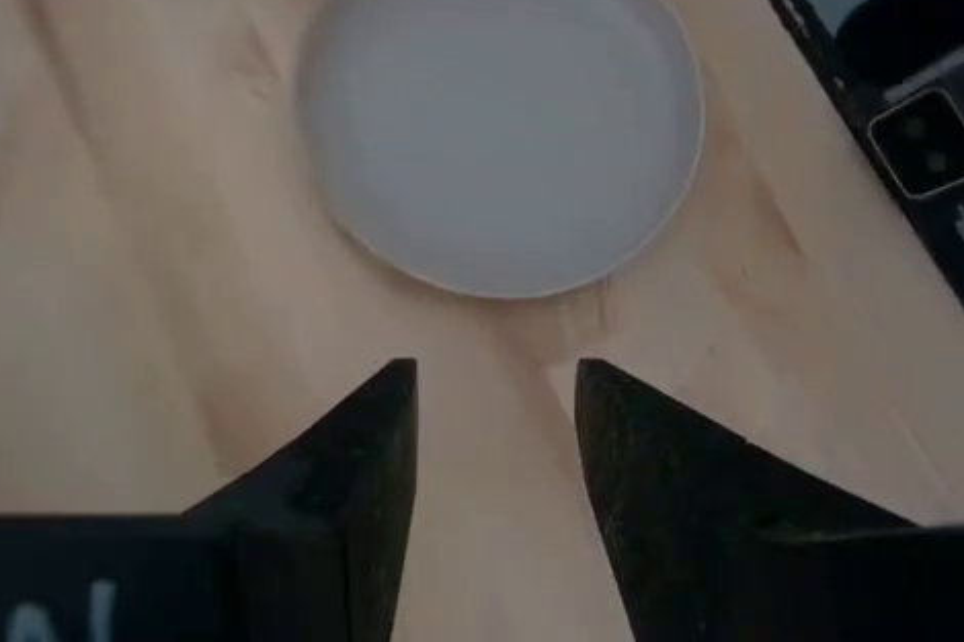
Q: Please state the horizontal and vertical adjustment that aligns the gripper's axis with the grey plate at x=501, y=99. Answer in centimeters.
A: 1.5 to the right; 2.7 up
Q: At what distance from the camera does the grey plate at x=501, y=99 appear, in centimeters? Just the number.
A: 32.5
